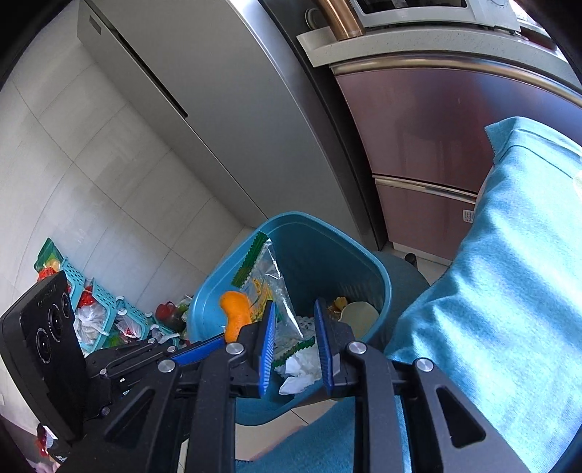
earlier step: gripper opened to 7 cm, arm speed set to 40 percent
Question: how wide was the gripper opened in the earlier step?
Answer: it was opened to 7 cm.

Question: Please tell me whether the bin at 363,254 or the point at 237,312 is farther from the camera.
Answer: bin

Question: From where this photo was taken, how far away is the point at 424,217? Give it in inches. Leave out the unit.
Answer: 22.4

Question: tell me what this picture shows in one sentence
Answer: a black gripper is held over an open blue bin with rubbish in it, including a clear wrapper and crumpled white material, next to some bright blue fabric.

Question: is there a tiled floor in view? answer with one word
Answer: yes

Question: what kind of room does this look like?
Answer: it looks like a kitchen.

